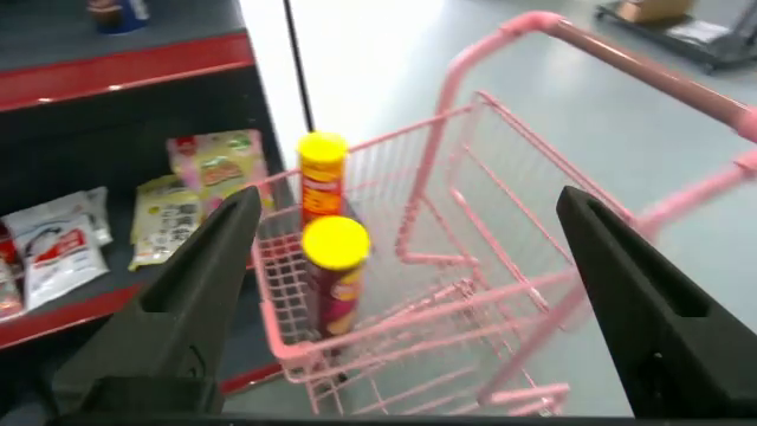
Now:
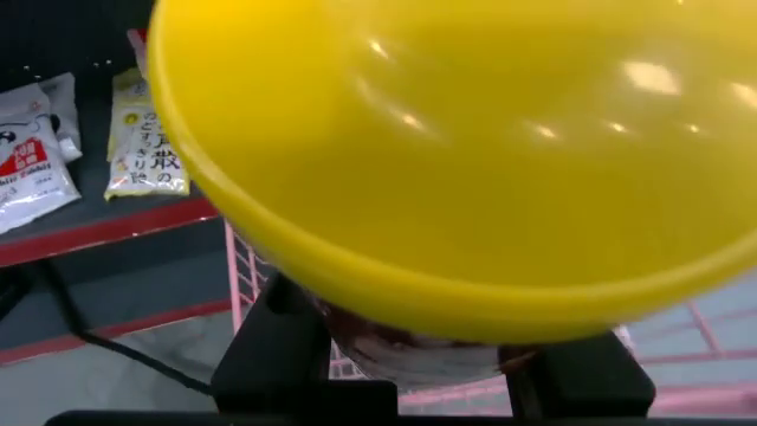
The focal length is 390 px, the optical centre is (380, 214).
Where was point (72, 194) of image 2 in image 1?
[103, 269]
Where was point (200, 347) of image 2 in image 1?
out of view
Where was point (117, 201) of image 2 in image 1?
[141, 270]
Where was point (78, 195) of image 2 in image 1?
[107, 270]
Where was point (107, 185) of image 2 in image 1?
[130, 260]
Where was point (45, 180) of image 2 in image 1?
[82, 259]
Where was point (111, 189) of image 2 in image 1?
[136, 262]
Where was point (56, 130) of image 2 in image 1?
[93, 224]
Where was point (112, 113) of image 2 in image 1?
[136, 210]
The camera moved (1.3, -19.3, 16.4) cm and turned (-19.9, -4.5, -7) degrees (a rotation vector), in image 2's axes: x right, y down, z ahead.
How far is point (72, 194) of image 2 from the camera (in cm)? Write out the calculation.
Same point in image 1: (103, 269)
Lens distortion: small
With the camera's turn undone = (103, 269) rotated by (19.9, 4.5, 7) degrees = (144, 101)
Shift in y = 101 − 194 = -93 px
Pixels from centre = 101 − 214 = -113 px
Depth = (focal length × move down − pixels from centre × move ahead) / shift = (390 × (-19.3) − (-113) × 16.4) / (-93) = (-7527 − (-1853.2)) / (-93) = -5673.8 / (-93) = 61.0 cm
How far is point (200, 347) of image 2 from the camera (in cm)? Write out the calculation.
Same point in image 1: out of view, so can't triangulate
Depth ≈ 97.7 cm
